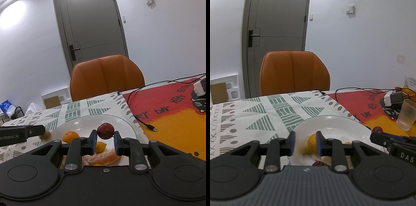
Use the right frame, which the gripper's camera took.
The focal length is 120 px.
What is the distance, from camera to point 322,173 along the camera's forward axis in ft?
0.18

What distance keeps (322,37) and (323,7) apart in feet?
1.38

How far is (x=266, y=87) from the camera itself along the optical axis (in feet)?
1.90

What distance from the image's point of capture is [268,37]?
130.1 cm

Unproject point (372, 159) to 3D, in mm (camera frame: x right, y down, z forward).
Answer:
(39, 36, 62)

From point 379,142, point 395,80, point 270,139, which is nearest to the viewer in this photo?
point 379,142

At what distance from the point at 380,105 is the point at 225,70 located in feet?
5.50

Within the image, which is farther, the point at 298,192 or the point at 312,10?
the point at 312,10

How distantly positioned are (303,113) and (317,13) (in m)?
1.46

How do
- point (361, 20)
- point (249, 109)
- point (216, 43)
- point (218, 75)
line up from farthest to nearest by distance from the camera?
point (218, 75) > point (216, 43) > point (361, 20) > point (249, 109)

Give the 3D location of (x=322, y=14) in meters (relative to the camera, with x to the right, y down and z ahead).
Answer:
(0.135, -1.065, 1.120)

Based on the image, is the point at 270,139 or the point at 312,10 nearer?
the point at 270,139

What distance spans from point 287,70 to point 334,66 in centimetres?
63.9

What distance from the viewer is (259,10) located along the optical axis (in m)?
1.04

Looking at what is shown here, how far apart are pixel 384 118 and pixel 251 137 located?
0.47 m

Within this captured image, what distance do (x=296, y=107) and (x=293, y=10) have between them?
1.59 m

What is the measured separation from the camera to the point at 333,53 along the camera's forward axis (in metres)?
1.15

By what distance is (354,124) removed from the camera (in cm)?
29.3

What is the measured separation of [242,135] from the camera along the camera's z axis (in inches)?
9.64

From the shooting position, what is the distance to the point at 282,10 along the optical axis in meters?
1.19

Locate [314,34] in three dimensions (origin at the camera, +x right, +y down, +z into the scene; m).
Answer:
(0.030, -0.900, 1.359)

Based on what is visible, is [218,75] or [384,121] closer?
[384,121]

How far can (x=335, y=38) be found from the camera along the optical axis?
107.3cm
